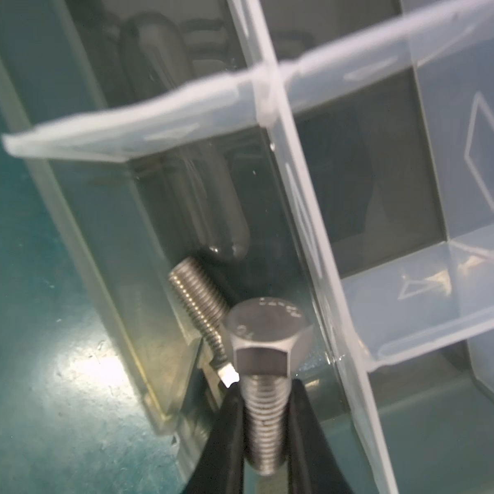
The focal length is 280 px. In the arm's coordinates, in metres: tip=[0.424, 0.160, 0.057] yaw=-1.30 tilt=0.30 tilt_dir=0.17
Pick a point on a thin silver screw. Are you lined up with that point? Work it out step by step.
Thin silver screw: at (201, 297)
Spot straight below the gripper: (259, 397)
Error right in the picture ≈ -0.022 m
Error up in the picture ≈ 0.026 m
Picture right, in the arm's axes = (cos(yaw), sin(yaw)) = (cos(-1.30), sin(-1.30)) = (0.267, -0.964)
Picture up, in the arm's axes = (-sin(yaw), cos(yaw)) = (0.964, 0.267)
Move = error right × picture right + error up × picture up = -0.022 × (0.267, -0.964) + 0.026 × (0.964, 0.267) = (0.019, 0.028) m
Target = tip + move = (0.424, 0.160) + (0.019, 0.028) = (0.443, 0.188) m
Length of the move = √(0.019² + 0.028²) = 0.034 m
Lined up (within 0.02 m)? 0.034 ≥ 0.02, so no
